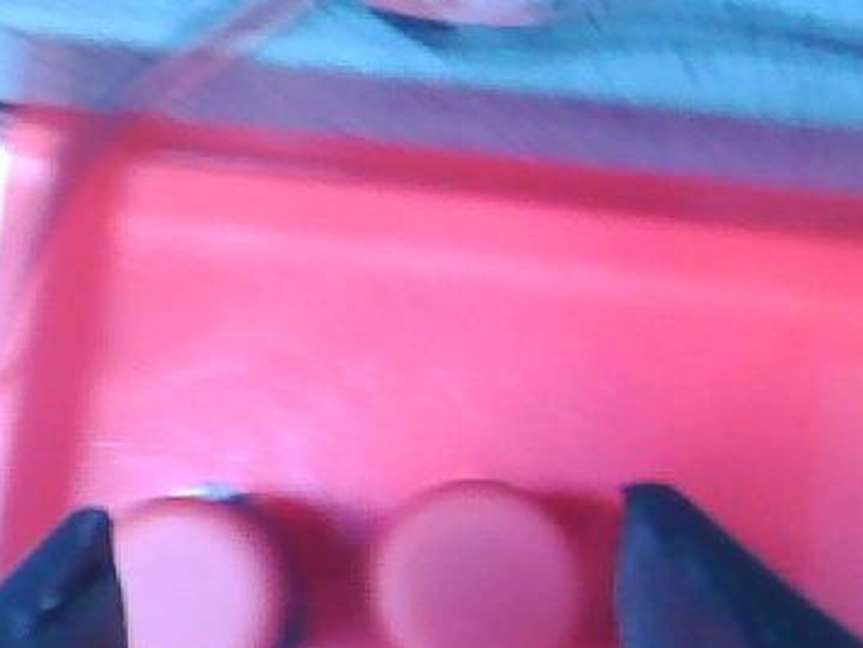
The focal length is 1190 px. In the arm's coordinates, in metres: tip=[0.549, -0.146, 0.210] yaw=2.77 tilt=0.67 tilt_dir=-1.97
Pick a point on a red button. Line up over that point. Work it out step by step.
Red button: at (475, 571)
Where the gripper would land: (378, 618)
Error right in the image ≈ 0.017 m
Error up in the image ≈ 0.008 m
Image right, in the arm's axes = (cos(yaw), sin(yaw)) = (cos(2.77), sin(2.77)) = (-0.932, 0.363)
Image up, in the arm's axes = (-sin(yaw), cos(yaw)) = (-0.363, -0.932)
Move = error right * image right + error up * image up = 0.017 * (-0.932, 0.363) + 0.008 * (-0.363, -0.932) = (-0.019, -0.001) m
Target = tip + move = (0.549, -0.146) + (-0.019, -0.001) = (0.530, -0.147) m
Length of the move = sqrt((-0.019)^2 + (-0.001)^2) = 0.019 m
Lined up already (within 0.02 m)? 0.019 < 0.02, so yes
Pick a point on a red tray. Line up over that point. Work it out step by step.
Red tray: at (329, 322)
Where the gripper would land: (378, 618)
Error right in the image ≈ -0.010 m
Error up in the image ≈ 0.073 m
Image right, in the arm's axes = (cos(yaw), sin(yaw)) = (cos(2.77), sin(2.77)) = (-0.932, 0.363)
Image up, in the arm's axes = (-sin(yaw), cos(yaw)) = (-0.363, -0.932)
Move = error right * image right + error up * image up = -0.010 * (-0.932, 0.363) + 0.073 * (-0.363, -0.932) = (-0.017, -0.072) m
Target = tip + move = (0.549, -0.146) + (-0.017, -0.072) = (0.532, -0.218) m
Length of the move = sqrt((-0.017)^2 + (-0.072)^2) = 0.074 m
Lined up already (within 0.02 m)? 0.074 >= 0.02, so no
